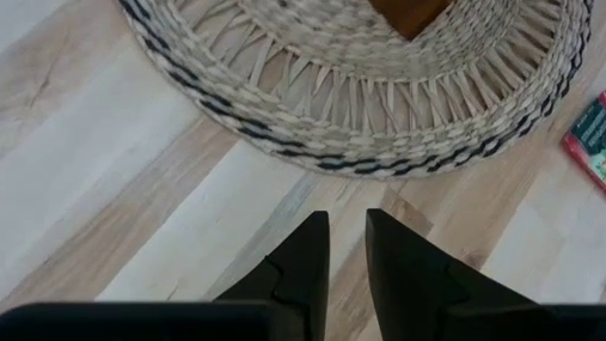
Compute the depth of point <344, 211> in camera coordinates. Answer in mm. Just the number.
242
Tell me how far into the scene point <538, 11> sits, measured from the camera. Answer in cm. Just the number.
29.4
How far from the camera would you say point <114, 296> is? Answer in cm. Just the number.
21.0
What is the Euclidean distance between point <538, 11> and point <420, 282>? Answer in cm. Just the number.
31.6
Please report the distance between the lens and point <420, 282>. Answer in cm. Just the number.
6.5
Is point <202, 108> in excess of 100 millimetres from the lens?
yep
